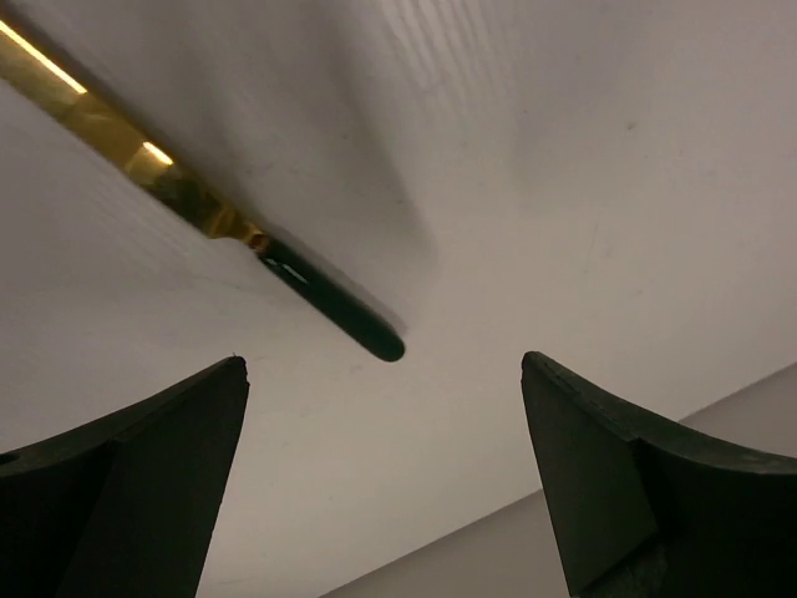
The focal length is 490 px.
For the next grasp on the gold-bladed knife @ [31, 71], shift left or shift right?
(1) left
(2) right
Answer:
(1) left
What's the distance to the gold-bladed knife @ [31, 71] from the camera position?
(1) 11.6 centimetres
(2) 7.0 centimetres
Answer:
(1) 11.6 centimetres
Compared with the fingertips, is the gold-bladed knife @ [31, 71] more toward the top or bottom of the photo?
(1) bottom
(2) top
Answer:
(2) top
